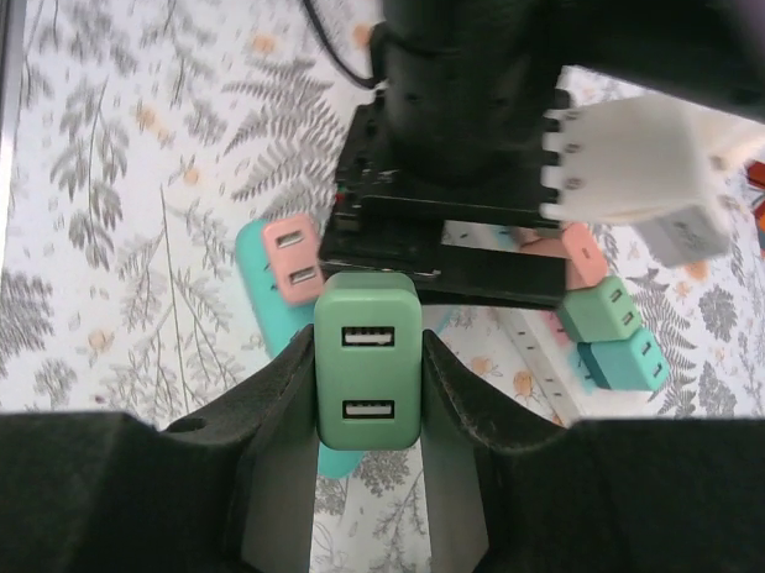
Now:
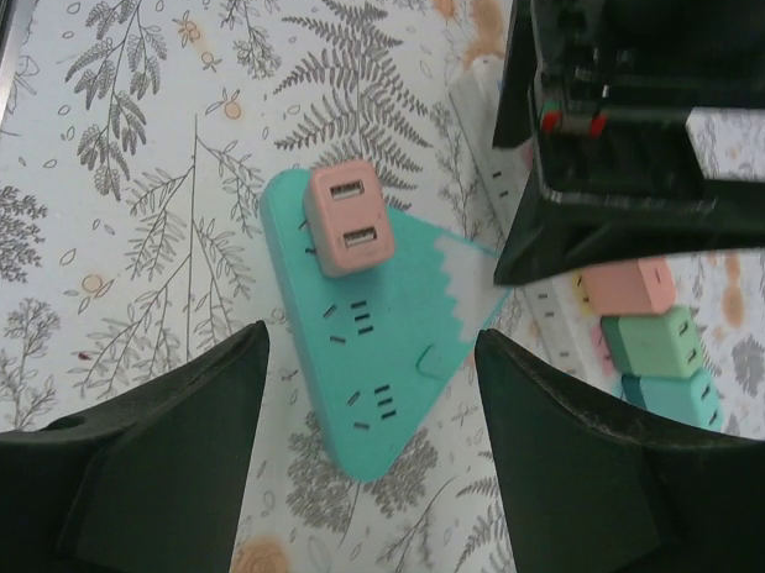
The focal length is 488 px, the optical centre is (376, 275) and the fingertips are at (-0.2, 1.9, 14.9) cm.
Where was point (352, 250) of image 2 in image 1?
[298, 286]
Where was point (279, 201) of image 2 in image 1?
[247, 249]
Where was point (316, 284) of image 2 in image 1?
[283, 313]
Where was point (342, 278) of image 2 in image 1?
[297, 308]
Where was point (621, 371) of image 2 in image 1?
[573, 340]
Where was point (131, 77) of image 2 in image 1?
[102, 167]
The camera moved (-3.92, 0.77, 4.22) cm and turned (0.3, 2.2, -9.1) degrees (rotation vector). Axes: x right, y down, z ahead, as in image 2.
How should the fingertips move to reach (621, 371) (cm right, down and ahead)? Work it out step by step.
In image 1: (573, 340)
Lens distortion: small
With the camera's turn undone = (573, 340) rotated by (-0.3, -2.2, 9.1) degrees = (539, 370)
Disparity in x = 539 - 621 = -82 px
Pixels from centre = 539 - 376 = 163 px
Depth = (focal length * move right - pixels from centre * move ahead) / disparity = (488 * (-3.92) - 163 * 4.22) / (-82) = (-1912.96 - 687.86) / (-82) = -2600.82 / (-82) = 31.7 cm
Right of the camera = (x - centre x) * depth / focal length = (621 - 376) * 31.7 / 488 = 15.9 cm
Down from the camera = (y - centre y) * depth / focal length = (371 - 275) * 31.7 / 488 = 6.2 cm
From the fingertips = (right, down, depth) - fingertips = (15.9, 6.2, 31.7) - (-0.2, 1.9, 14.9) = (16.1, 4.3, 16.8) cm
If I closed now, would that point be between the fingertips? no
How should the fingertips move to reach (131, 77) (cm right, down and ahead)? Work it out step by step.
In image 1: (102, 167)
Lens distortion: small
With the camera's turn undone = (102, 167) rotated by (-0.3, -2.2, 9.1) degrees = (98, 123)
Disparity in y = 123 - 77 = 46 px
Pixels from centre = 123 - 275 = -152 px
Depth = (focal length * move down - pixels from centre * move ahead) / disparity = (488 * 0.77 - (-152) * 4.22) / 46 = (375.76 - (-641.44)) / 46 = 1017.2 / 46 = 22.1 cm
Right of the camera ~ -11.2 cm
Down from the camera ~ -9.2 cm
From the fingertips = (right, down, depth) - fingertips = (-11.2, -9.2, 22.1) - (-0.2, 1.9, 14.9) = (-11.0, -11.1, 7.2) cm
If I closed now, would that point be between the fingertips? no
